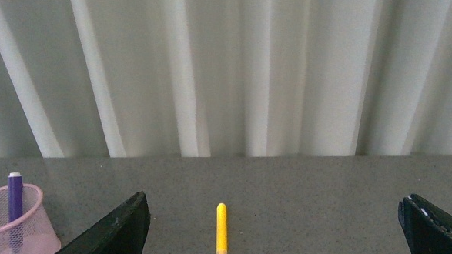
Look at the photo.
vertical offset, wrist-cam image, gripper line to the pink cup down 9.0 in
Quick one: is the pink cup leftward of the tool tip? (yes/no) yes
Still short of the pink cup after the jaws advance 4 in straight ahead? (yes/no) yes
